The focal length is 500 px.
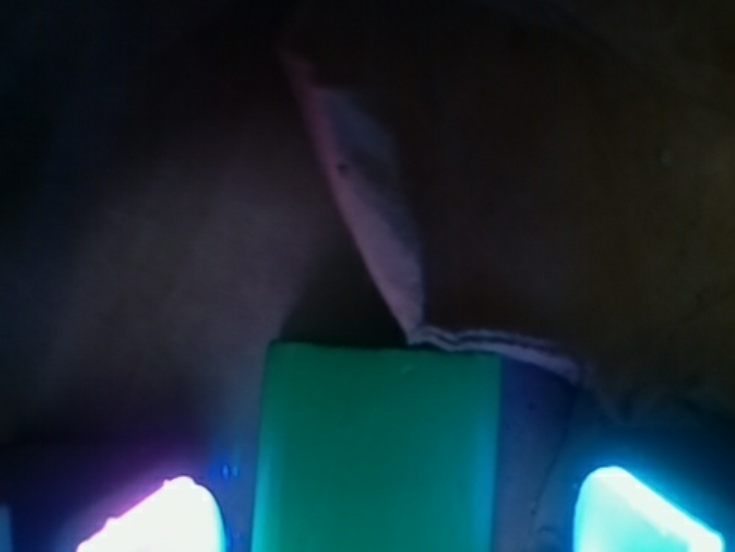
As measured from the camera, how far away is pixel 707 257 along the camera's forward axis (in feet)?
0.285

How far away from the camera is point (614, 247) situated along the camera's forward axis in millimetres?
87

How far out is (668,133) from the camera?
0.090 metres

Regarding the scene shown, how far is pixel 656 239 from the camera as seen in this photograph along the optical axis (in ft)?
0.286

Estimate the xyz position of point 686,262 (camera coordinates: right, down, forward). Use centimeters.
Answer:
(5.8, -0.3, 8.7)

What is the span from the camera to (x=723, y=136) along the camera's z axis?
3.54 inches

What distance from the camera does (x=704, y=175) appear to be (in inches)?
3.49

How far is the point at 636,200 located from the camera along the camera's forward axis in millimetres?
88

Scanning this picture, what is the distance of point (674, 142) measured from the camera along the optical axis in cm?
9.0

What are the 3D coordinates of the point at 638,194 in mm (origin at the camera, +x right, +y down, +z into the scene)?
(49, -15, 88)

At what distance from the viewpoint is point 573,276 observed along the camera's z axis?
8.7 centimetres
